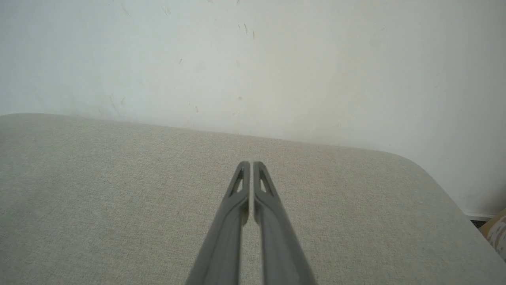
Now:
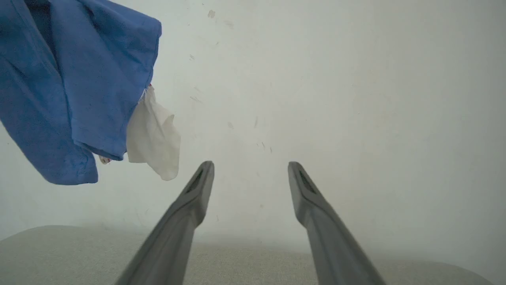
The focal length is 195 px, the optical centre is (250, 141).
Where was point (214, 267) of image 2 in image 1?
[194, 141]
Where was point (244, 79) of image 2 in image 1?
out of view
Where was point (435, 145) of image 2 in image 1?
[412, 47]
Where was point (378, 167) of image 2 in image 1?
[354, 65]
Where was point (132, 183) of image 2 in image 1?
[103, 70]
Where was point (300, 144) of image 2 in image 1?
[285, 32]
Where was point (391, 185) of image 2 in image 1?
[362, 84]
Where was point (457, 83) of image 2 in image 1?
out of view
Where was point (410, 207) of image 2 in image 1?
[373, 106]
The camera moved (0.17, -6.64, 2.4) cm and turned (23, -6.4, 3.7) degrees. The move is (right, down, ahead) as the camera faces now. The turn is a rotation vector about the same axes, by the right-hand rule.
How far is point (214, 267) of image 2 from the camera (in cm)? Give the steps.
Match in image 1: (194, 141)
Lens distortion: small
Corrected for the turn = (194, 141) rotated by (-23, 6.4, -3.7) degrees = (216, 226)
Parallax in y = 226 - 267 = -41 px
Pixels from centre = 226 - 141 = 85 px
Depth = (focal length · move down - pixels from centre · move ahead) / parallax = (195 · (-6.64) - 85 · 2.4) / (-41) = (-1294.8 - 204) / (-41) = -1498.8 / (-41) = 36.6 cm
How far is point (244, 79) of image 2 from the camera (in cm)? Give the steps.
Match in image 1: out of view, so can't triangulate
Depth by eye ≈ 43.9 cm
